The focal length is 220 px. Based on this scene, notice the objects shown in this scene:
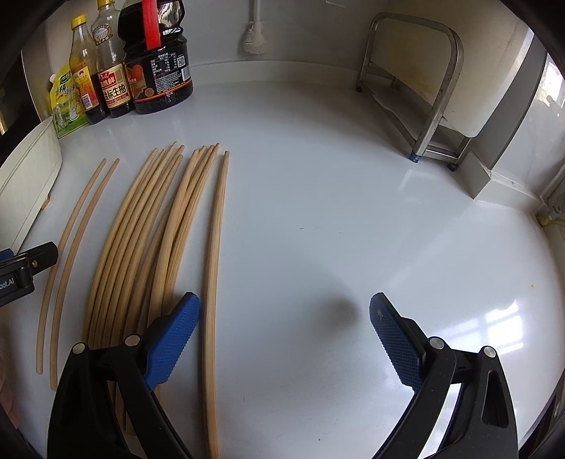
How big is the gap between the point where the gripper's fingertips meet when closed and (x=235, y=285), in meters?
0.032

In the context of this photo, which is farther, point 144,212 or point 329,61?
point 329,61

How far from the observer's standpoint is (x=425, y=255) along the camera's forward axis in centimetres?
14.2

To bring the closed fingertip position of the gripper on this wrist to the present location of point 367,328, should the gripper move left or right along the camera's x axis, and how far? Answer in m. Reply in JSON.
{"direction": "right", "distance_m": 0.048}

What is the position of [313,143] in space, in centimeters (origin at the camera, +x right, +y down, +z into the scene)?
(3.0, -9.7, 20.1)

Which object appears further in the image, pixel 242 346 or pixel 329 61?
pixel 329 61

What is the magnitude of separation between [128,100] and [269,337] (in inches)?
15.93

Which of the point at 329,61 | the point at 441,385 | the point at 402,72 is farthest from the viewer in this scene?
the point at 329,61

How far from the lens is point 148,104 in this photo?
0.742 ft

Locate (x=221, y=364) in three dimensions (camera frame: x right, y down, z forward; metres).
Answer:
(-0.033, 0.066, 0.099)

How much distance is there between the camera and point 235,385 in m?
0.094

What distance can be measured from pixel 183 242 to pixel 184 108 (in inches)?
9.16

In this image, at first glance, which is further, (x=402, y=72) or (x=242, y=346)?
(x=402, y=72)

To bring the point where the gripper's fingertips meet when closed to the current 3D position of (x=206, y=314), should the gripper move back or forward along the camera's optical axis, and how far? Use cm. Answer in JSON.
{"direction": "back", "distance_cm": 1.9}

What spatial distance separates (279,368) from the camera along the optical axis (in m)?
0.101

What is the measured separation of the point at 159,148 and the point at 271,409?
24.9 cm

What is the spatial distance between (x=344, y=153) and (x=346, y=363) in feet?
0.593

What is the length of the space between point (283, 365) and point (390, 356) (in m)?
0.055

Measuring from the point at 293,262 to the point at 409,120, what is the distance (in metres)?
0.245

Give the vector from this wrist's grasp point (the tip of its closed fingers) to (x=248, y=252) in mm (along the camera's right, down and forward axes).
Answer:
(-23, -29, 6)

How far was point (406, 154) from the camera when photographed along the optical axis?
21.0 cm

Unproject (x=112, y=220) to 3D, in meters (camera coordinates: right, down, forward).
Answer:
(-0.145, -0.017, 0.141)

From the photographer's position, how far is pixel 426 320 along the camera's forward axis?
11.6cm

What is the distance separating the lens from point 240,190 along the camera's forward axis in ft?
0.531

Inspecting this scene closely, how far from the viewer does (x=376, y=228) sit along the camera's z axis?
151mm

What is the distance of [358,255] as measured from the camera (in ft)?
0.455

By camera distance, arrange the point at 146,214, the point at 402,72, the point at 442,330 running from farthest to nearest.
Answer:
the point at 402,72
the point at 146,214
the point at 442,330
